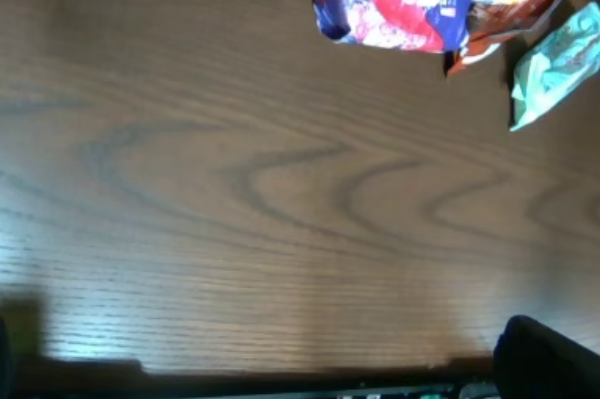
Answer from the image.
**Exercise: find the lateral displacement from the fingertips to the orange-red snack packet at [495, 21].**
21.0 cm to the right.

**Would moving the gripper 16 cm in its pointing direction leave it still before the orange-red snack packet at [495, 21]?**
Yep.

